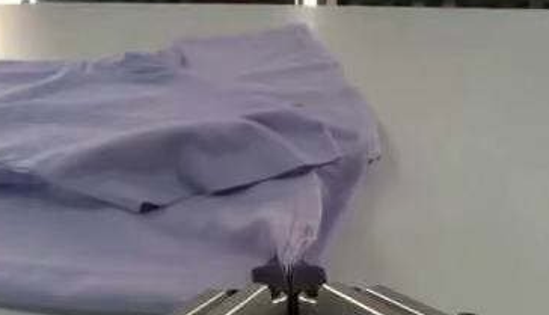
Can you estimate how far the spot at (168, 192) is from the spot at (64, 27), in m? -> about 0.409 metres
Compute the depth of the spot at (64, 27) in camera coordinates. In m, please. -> about 0.623 metres
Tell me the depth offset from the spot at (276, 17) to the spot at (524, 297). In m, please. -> about -0.360 metres
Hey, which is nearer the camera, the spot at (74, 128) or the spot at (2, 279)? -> the spot at (2, 279)
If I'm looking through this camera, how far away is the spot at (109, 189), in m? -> about 0.312 metres
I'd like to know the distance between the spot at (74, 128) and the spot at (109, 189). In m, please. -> about 0.112 metres
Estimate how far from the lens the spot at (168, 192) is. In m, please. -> about 0.314 metres
